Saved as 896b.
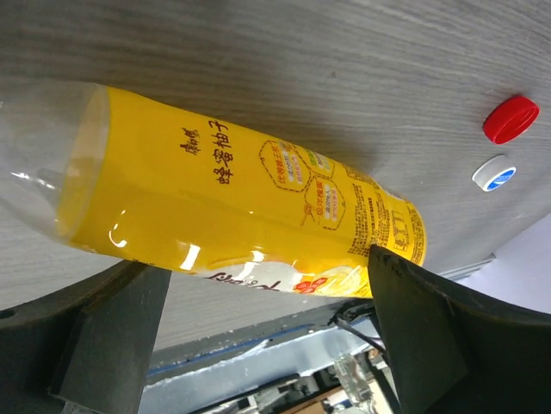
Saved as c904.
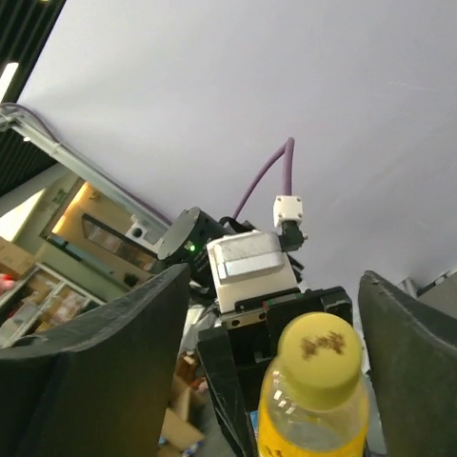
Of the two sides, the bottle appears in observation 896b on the left.
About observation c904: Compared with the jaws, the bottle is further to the right in the image.
